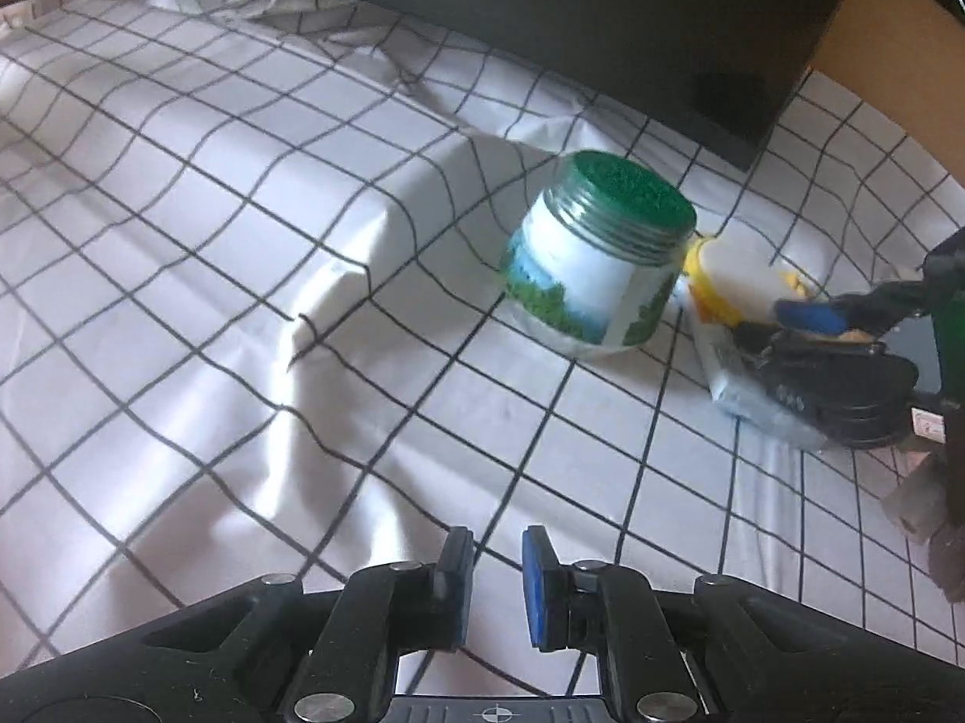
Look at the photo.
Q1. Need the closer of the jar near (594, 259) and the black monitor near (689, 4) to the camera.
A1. The jar.

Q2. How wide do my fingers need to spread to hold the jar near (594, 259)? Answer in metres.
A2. Just about 0.073m.

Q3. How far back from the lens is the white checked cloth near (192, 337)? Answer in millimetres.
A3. The camera is 211mm from the white checked cloth near (192, 337).

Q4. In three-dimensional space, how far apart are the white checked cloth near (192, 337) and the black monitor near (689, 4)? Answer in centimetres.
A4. About 33.2cm, straight-line.

